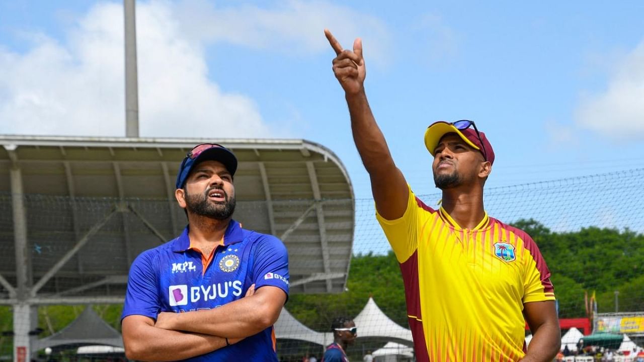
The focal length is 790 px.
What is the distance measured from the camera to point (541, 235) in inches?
758

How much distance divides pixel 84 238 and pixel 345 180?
463cm

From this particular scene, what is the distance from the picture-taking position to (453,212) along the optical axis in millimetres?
3055

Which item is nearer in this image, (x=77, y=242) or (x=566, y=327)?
(x=77, y=242)

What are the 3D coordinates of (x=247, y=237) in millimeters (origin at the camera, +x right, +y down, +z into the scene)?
(-286, 218, 3057)

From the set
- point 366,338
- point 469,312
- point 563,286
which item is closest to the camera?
point 469,312

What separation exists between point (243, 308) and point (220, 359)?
0.20 meters

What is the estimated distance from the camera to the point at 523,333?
2.88 meters

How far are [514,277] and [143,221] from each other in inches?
459

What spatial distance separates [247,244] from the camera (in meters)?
3.02

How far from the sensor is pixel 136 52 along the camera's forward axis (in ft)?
50.4

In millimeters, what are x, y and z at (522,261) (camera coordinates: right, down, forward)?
(755, 303, 2980)

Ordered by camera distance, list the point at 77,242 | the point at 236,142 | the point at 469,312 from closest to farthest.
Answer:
the point at 469,312, the point at 236,142, the point at 77,242

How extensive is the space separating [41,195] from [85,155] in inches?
80.0

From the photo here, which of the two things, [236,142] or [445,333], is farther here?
[236,142]

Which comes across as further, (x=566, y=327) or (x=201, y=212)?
(x=566, y=327)

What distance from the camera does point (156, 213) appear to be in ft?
48.8

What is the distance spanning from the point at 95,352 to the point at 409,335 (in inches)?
456

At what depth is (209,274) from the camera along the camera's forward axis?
9.55 ft

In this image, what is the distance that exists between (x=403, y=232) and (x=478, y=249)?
0.94ft

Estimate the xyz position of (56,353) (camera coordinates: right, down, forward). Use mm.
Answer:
(-7523, 4890, 22438)

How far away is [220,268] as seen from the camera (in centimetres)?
293

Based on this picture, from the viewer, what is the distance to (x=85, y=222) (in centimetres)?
1477
